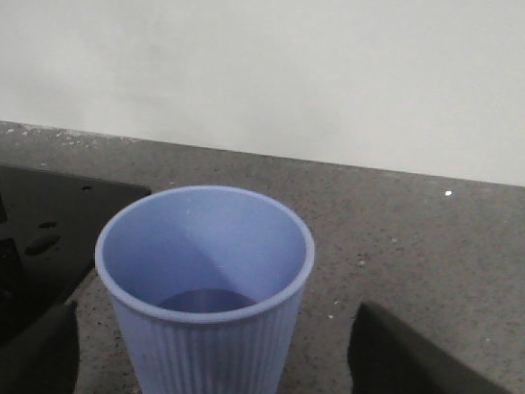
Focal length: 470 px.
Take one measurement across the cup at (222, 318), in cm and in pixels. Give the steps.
Physical span ≈ 6.5 cm
Edges: (116, 318), (296, 318)
Span in pixels = 296 − 116 = 180 px
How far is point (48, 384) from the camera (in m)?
0.085
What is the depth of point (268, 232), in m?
0.211
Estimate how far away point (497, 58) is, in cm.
37.6
